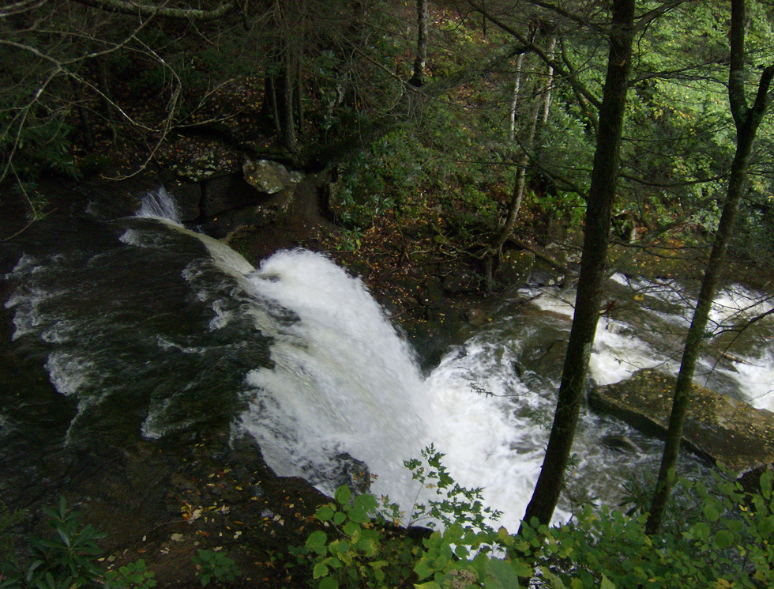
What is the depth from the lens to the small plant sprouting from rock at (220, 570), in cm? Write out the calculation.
Opposite edges: (196, 573), (242, 573)
Physical size across the view ≈ 27.2 cm
Size in pixels = 242 − 196 = 46 px
Focal length ≈ 490 px
Depth = focal length × physical size / size in pixels = 490 × 27.2 / 46 = 289.7 cm
